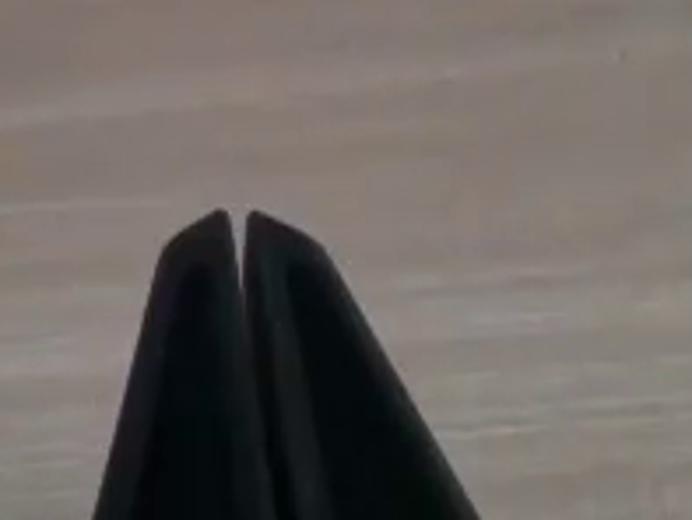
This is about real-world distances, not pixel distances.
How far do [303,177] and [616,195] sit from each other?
13.6cm

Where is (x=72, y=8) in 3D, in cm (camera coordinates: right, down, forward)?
(-13.8, -12.8, 57.2)

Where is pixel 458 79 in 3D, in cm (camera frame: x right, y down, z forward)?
(5.0, -8.5, 56.2)

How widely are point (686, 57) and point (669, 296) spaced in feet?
0.429

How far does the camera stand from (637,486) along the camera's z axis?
465mm

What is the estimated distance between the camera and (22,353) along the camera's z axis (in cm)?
46.8

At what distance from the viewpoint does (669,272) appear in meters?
0.516

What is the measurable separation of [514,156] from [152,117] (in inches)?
6.54

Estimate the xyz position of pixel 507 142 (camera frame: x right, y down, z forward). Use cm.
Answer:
(7.1, -5.3, 54.4)

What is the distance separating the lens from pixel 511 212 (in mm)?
525

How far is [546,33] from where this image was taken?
22.78 inches

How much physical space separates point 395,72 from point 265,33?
2.61 inches

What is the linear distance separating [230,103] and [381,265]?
11.1cm

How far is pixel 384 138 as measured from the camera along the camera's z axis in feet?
1.773

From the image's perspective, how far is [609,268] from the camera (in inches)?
20.24

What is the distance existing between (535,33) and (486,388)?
0.191 meters

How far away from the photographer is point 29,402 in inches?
17.97

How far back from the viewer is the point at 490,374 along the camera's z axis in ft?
1.580
